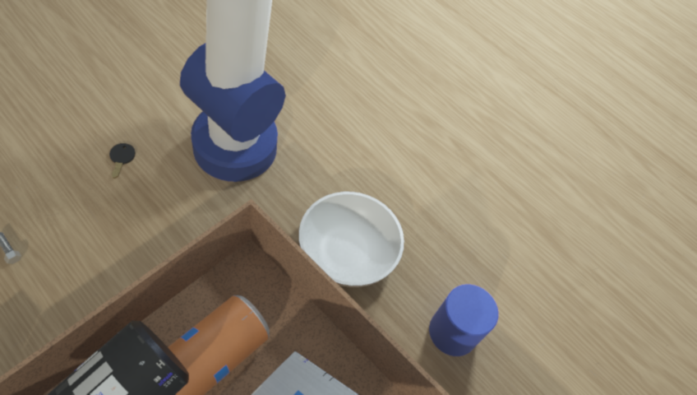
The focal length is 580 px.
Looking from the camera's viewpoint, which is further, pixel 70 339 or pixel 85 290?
pixel 85 290

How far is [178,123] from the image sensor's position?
702mm

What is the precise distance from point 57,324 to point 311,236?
26.0 centimetres

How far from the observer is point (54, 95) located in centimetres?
69.8

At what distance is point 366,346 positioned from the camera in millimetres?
562

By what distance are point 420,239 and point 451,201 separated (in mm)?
69

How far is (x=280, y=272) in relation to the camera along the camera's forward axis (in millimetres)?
613

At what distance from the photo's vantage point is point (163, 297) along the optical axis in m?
0.567

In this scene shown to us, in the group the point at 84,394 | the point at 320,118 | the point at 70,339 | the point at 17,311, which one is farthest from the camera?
the point at 320,118

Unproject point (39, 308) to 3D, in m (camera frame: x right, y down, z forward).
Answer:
(-0.297, 0.106, 0.562)

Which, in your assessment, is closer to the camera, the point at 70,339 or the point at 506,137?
the point at 70,339

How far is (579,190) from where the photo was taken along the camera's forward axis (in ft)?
2.404

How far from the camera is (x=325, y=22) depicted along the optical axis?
83.3 centimetres

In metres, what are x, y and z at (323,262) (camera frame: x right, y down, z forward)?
(-0.027, 0.070, 0.623)

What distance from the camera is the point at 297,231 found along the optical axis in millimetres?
646

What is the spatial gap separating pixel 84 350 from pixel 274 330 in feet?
0.568

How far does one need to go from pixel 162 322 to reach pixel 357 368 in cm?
19.6
